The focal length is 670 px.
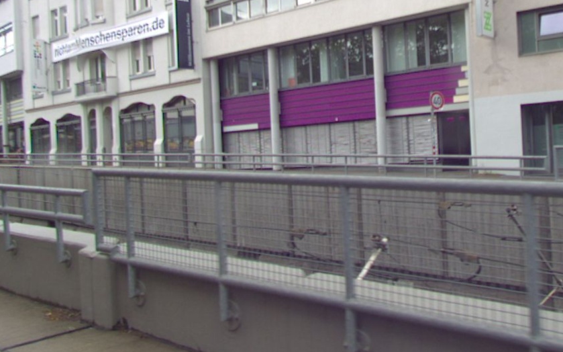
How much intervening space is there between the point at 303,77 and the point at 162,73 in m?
7.98

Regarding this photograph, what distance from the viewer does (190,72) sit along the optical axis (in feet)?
118

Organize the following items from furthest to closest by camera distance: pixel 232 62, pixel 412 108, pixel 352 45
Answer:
pixel 232 62 → pixel 352 45 → pixel 412 108

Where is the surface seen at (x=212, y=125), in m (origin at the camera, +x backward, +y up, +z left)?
(-35.84, 2.64, 3.62)

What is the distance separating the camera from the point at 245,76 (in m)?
37.2

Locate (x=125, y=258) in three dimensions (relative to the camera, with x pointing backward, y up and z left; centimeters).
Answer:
(-1996, -232, 448)

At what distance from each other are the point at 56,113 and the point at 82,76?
430 centimetres

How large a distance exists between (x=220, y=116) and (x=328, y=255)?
2220 centimetres

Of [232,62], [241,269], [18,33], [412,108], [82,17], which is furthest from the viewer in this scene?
[18,33]

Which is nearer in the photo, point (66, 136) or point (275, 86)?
point (275, 86)

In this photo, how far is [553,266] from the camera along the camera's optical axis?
10.8 metres

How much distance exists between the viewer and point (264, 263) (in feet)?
51.9

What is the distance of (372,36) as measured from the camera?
1199 inches

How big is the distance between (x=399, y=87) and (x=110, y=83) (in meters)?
20.4

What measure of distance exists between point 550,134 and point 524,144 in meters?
1.00

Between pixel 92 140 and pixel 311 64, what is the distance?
1545 cm

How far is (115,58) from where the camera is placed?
4112 centimetres

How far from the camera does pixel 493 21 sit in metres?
23.4

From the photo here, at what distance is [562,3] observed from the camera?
2182 centimetres

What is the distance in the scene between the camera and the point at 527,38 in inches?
905

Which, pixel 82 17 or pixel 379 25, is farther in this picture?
pixel 82 17

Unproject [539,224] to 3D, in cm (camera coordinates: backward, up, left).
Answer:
(-1089, -79, -431)

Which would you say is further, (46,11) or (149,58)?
(46,11)
